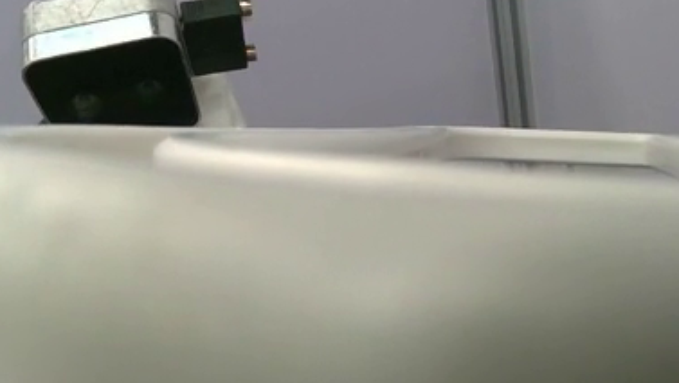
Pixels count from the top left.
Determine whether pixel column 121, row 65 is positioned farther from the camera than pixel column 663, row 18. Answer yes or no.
No
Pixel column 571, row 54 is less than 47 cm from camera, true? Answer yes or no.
No
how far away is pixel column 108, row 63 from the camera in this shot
About 19.6 cm
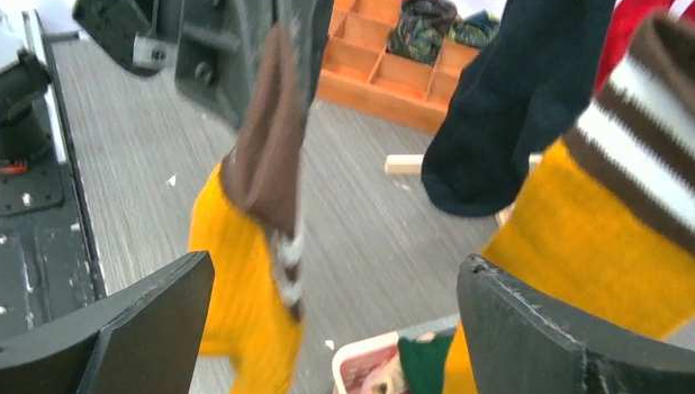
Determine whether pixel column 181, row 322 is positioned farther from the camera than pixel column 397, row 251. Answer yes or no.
No
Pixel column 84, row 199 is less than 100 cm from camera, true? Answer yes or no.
Yes
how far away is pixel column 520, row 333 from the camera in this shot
About 9.9 cm
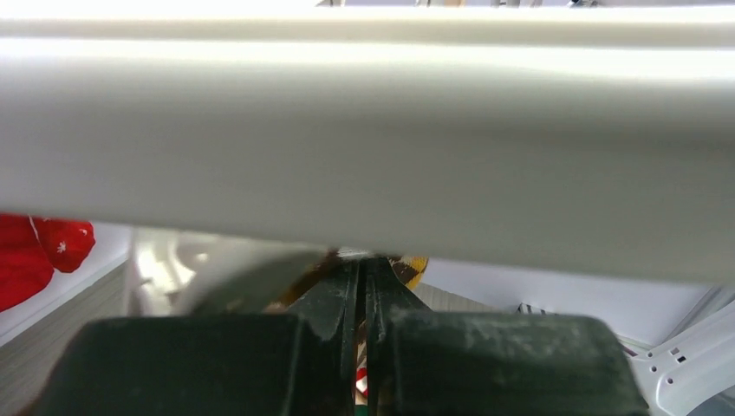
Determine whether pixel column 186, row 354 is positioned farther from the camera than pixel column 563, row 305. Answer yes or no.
No
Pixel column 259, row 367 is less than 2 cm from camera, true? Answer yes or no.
No
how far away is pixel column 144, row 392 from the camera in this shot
About 3.0 cm
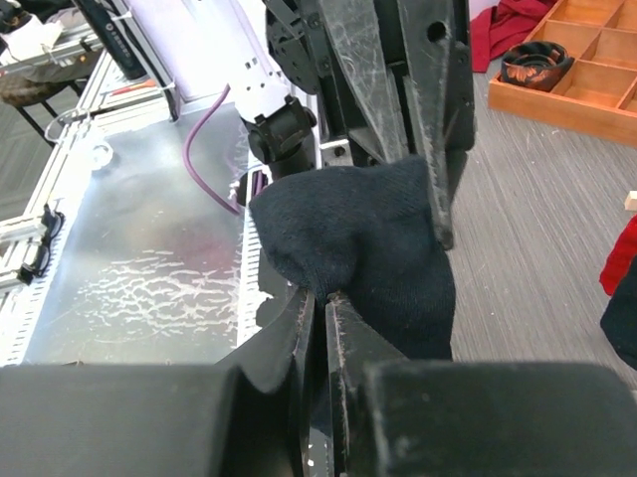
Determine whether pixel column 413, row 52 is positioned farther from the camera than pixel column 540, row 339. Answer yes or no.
No
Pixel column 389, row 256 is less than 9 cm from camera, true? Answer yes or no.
No
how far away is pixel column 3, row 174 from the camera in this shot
About 277.9 cm
